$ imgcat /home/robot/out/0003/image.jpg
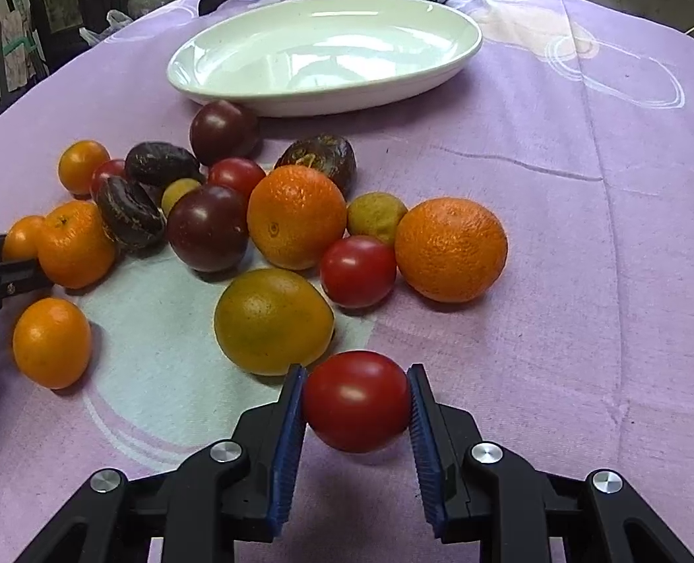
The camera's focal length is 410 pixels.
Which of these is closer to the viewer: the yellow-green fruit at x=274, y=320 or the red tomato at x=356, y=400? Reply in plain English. Of the two, the yellow-green fruit at x=274, y=320 and the red tomato at x=356, y=400, the one nearest the camera is the red tomato.
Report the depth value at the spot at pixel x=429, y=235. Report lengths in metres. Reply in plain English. Looking through the camera, the spot at pixel x=429, y=235 is about 0.14 m away.
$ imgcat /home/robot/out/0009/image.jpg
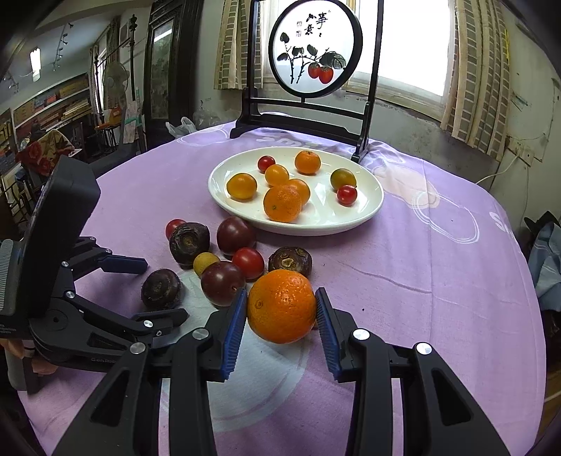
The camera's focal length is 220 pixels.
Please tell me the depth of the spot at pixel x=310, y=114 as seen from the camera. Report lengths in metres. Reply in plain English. The distance between the camera and the spot at pixel x=310, y=114 comes out to 1.06 m.
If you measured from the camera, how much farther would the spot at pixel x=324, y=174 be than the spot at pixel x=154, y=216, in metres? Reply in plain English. The range offset of the spot at pixel x=324, y=174 beyond the spot at pixel x=154, y=216 is 0.10 m.
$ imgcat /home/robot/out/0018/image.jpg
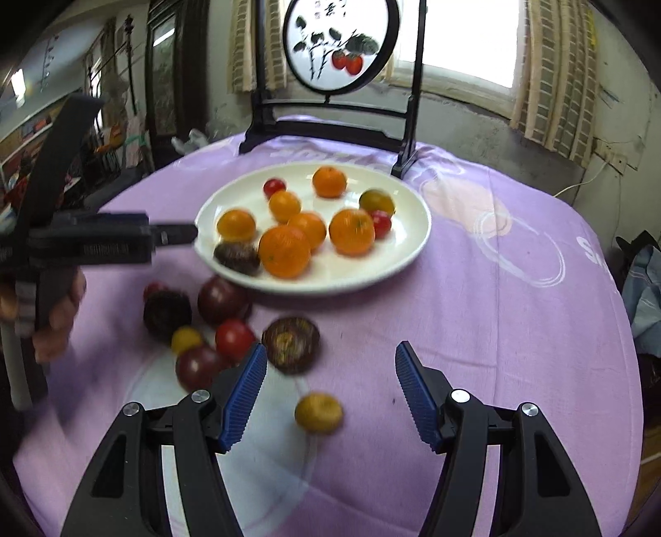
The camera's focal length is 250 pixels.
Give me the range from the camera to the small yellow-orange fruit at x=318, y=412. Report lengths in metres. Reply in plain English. The camera sees the small yellow-orange fruit at x=318, y=412 at a depth of 0.13 m.
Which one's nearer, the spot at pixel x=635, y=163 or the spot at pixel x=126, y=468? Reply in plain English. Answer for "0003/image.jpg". Of the spot at pixel x=635, y=163 and the spot at pixel x=126, y=468, nearest the camera position is the spot at pixel x=126, y=468.
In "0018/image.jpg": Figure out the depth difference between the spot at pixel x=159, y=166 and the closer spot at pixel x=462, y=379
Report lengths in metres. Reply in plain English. The distance from the camera to the spot at pixel x=159, y=166 exceeds that to the spot at pixel x=462, y=379 by 1.29 m.
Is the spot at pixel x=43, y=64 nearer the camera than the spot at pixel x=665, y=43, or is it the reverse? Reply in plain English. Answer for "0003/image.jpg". The spot at pixel x=43, y=64 and the spot at pixel x=665, y=43 differ in depth, and the closer of them is the spot at pixel x=665, y=43.
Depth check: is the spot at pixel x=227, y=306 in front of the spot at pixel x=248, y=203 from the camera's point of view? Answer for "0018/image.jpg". yes
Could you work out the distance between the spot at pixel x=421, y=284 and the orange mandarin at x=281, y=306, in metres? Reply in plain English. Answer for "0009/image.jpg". The segment joining the spot at pixel x=421, y=284 and the orange mandarin at x=281, y=306 has a length of 0.19 m.
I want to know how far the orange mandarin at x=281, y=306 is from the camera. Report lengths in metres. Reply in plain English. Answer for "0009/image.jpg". The orange mandarin at x=281, y=306 has a depth from the camera of 0.10 m.
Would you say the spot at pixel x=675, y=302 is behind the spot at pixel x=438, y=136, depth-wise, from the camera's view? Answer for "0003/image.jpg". no
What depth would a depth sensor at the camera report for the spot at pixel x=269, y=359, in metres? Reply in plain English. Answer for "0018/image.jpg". The spot at pixel x=269, y=359 has a depth from the camera of 0.16 m.
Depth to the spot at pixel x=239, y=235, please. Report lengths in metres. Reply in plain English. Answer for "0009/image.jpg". The estimated depth of the spot at pixel x=239, y=235 from the camera is 0.21 m.
